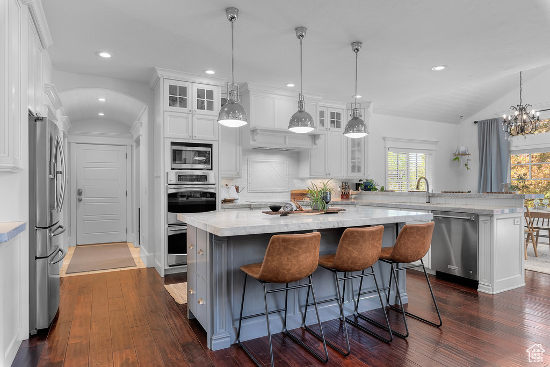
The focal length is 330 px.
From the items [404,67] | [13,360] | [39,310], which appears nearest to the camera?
[13,360]

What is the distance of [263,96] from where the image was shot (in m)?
5.34

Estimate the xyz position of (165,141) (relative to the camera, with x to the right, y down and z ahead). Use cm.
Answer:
(-148, -57, 448)

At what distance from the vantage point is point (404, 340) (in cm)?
252

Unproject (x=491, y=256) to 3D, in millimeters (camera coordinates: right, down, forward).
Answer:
(2355, 790, 3619)

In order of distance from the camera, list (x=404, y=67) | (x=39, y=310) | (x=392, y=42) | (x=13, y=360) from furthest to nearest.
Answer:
(x=404, y=67), (x=392, y=42), (x=39, y=310), (x=13, y=360)

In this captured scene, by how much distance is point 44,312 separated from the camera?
2.73 metres

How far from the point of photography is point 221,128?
524 cm

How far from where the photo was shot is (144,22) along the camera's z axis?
3172 millimetres

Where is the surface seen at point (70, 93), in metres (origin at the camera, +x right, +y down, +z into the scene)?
(-2.87, -1.26, 4.66)

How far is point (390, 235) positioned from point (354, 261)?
1.03 m

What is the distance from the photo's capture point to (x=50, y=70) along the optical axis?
13.1ft

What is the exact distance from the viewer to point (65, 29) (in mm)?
3295

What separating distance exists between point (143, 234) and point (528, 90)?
8466mm

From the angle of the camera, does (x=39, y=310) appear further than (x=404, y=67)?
No

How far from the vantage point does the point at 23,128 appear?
8.20 feet

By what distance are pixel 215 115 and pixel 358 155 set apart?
3110 millimetres

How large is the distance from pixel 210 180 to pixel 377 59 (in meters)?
2.74

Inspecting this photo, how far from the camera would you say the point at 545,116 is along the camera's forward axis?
7.04m

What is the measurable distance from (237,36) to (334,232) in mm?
2250

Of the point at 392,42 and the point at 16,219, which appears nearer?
the point at 16,219

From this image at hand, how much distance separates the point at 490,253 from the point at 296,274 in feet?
8.62

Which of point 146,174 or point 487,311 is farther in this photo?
point 146,174
